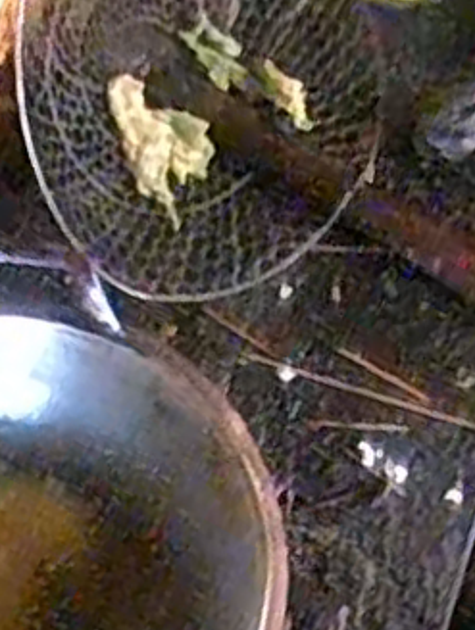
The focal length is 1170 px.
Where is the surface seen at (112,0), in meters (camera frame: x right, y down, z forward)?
(-0.097, -0.239, 0.937)

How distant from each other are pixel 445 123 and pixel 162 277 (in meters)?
0.247

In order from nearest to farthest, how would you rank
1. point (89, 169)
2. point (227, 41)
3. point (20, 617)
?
point (20, 617), point (89, 169), point (227, 41)

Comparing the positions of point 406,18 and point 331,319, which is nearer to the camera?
point 331,319

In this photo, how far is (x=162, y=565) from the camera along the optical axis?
0.663m

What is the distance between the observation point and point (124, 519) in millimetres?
674

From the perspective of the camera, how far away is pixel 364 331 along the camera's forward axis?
88.1cm

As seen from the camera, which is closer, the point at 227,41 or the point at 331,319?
the point at 331,319

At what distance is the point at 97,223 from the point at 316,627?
1.087ft

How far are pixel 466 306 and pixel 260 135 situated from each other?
0.210 metres

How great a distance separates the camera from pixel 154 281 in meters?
0.874

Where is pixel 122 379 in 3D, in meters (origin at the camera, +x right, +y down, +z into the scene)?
(-0.066, 0.037, 0.669)

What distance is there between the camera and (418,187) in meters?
0.923

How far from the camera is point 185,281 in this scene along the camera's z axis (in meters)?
0.881

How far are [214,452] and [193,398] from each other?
3.4cm

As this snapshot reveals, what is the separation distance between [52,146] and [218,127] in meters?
0.153

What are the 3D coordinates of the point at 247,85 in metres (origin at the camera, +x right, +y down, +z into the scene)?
(0.007, -0.178, 0.956)

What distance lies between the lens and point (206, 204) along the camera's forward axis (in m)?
0.908

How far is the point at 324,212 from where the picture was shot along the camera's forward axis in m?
0.915

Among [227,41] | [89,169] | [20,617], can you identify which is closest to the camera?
[20,617]

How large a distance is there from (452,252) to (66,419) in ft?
1.195

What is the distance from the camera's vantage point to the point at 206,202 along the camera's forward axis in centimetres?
90.9

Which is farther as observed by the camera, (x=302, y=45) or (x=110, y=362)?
(x=302, y=45)
